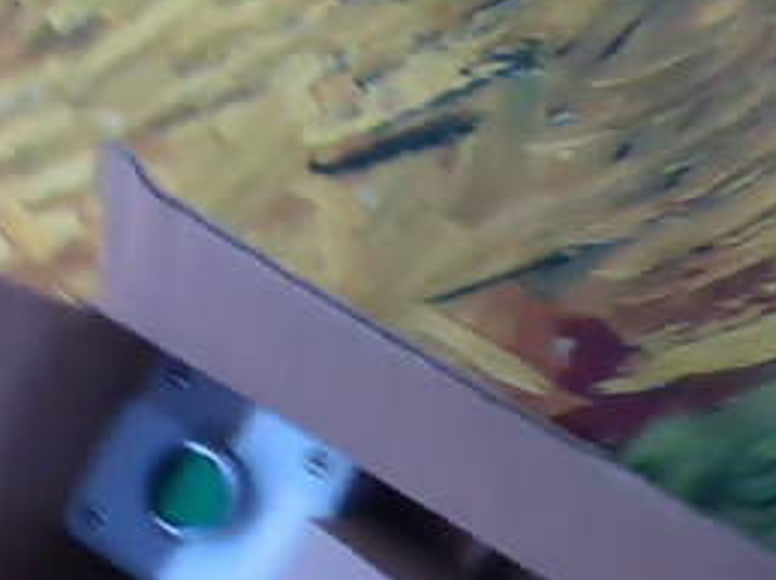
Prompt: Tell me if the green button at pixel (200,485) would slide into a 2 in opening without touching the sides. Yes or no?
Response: Yes

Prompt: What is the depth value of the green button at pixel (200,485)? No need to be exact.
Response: Around 40 cm.

